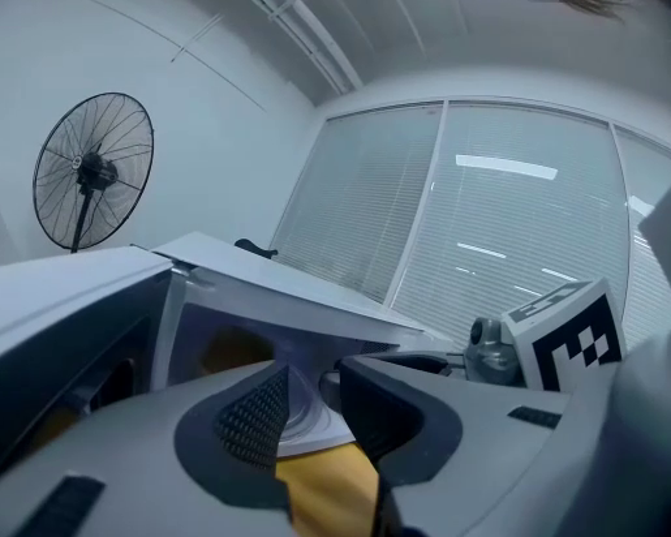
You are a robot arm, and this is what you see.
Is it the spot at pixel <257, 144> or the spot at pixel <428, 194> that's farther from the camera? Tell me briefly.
The spot at pixel <257, 144> sits farther back.
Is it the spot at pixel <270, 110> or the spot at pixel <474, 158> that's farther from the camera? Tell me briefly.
The spot at pixel <270, 110> sits farther back.
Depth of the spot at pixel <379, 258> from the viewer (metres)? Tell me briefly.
Around 1.073 m.
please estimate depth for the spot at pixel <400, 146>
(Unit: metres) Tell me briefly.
I'd estimate 1.168 m.
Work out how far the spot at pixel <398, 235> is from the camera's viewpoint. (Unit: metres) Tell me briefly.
Somewhere near 1.045 m.
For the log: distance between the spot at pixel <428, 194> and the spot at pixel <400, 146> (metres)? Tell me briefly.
roughly 0.452 m
